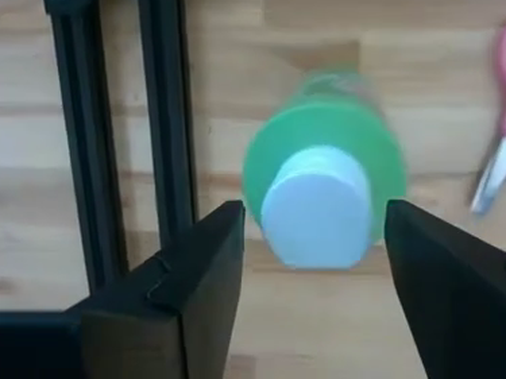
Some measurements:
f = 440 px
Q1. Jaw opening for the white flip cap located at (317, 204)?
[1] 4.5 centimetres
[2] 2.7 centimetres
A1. [2]

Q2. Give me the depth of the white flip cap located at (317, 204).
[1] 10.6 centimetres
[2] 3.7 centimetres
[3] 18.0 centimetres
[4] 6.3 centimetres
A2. [1]

